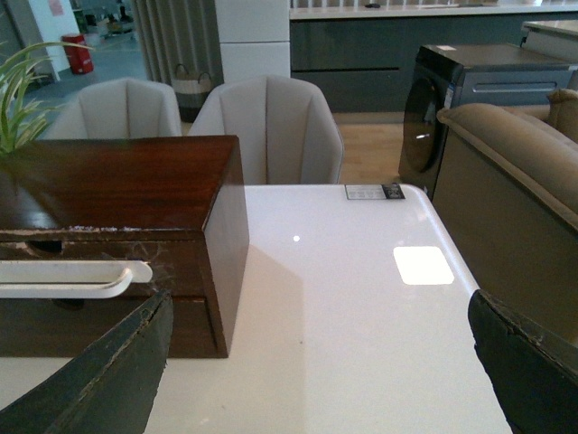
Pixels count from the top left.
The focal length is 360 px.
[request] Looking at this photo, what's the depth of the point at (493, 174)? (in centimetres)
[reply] 136.6 centimeters
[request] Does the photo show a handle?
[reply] yes
